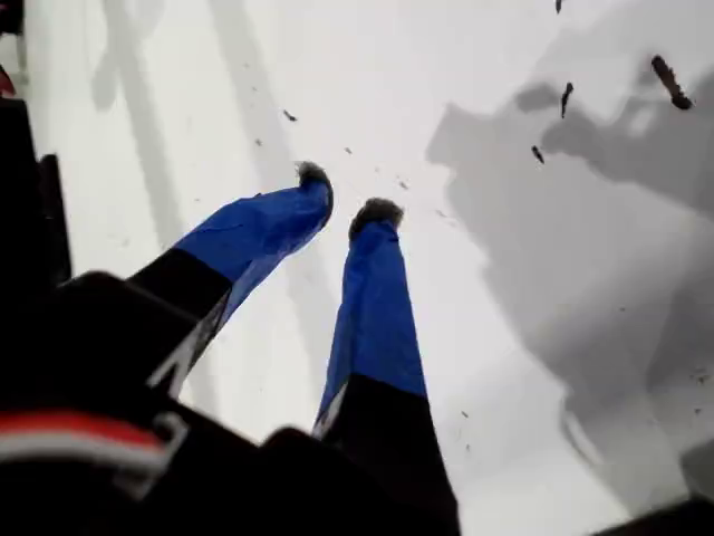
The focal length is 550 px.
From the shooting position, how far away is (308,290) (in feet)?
0.927

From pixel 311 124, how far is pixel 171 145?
0.168m

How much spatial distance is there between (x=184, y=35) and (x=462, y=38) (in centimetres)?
20.5

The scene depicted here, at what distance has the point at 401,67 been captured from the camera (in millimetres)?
201

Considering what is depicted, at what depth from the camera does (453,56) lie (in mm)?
183

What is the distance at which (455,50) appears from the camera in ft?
0.598

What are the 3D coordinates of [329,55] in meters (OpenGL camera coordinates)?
(-0.010, 0.089, -0.228)

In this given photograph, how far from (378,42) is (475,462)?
0.169 meters

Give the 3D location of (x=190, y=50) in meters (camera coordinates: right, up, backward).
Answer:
(-0.095, 0.126, -0.321)

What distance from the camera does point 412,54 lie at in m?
0.196

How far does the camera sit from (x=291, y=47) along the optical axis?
0.245 meters

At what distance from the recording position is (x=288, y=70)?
251mm

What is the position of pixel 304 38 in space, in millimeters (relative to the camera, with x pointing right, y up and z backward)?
(-21, 99, -237)

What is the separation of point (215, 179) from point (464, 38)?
0.652 ft

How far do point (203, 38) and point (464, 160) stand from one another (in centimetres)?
18.9

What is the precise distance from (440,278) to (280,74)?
0.124 metres

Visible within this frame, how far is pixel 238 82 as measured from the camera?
0.288m

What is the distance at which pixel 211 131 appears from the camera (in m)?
0.324
